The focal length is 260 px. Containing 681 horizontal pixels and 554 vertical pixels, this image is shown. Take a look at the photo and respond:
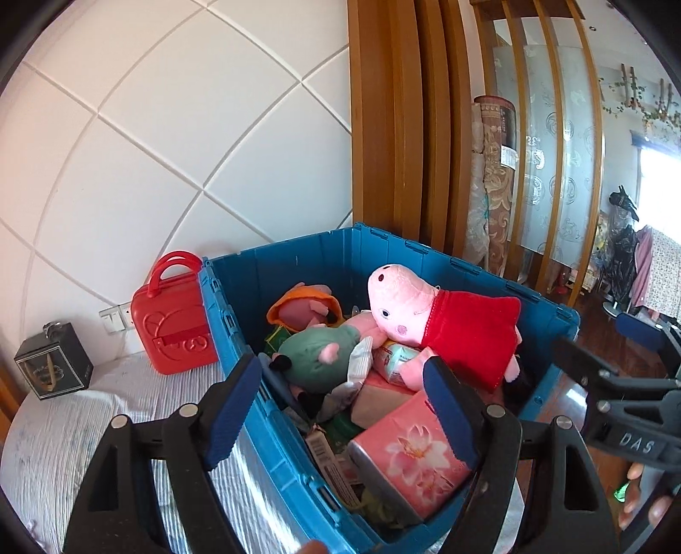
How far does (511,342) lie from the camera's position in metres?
0.21

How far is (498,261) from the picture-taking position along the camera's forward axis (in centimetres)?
103.5

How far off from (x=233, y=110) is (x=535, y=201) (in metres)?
1.32

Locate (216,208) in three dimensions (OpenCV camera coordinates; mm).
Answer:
(-318, -208, 607)

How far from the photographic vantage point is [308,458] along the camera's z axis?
5.68 inches

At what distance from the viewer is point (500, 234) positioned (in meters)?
0.98

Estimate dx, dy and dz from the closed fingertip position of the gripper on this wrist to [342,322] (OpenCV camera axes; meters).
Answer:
(0.006, 0.028, 0.346)

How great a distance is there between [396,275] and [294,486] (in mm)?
212

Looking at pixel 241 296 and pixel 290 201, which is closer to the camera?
pixel 241 296

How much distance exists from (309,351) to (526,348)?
325 mm

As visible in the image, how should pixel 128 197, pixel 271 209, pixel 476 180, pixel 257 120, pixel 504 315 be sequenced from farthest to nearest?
pixel 476 180 → pixel 271 209 → pixel 257 120 → pixel 128 197 → pixel 504 315

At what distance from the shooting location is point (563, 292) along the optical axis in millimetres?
2262

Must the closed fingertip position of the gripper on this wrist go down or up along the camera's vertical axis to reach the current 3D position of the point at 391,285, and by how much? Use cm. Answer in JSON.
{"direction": "up", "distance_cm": 3.8}

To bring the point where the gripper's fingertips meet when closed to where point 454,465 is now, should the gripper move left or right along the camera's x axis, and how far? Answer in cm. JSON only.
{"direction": "right", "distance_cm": 8.0}

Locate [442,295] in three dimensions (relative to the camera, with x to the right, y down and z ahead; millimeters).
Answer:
(110, 8, 262)

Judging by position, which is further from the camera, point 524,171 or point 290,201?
point 524,171

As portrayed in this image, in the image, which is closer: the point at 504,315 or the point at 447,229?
the point at 504,315

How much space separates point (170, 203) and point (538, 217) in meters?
1.49

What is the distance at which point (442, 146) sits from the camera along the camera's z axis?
0.70 meters

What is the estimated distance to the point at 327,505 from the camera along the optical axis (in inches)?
4.35

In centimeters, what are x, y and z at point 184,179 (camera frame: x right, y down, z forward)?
(-38.7, -27.2, 53.3)

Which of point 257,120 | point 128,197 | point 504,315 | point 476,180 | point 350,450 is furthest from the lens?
point 476,180

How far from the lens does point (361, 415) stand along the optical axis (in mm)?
230

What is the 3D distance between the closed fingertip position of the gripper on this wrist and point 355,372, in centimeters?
11.0

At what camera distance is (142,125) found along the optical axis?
409 millimetres

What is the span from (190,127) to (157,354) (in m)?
0.56

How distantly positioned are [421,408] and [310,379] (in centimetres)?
12.5
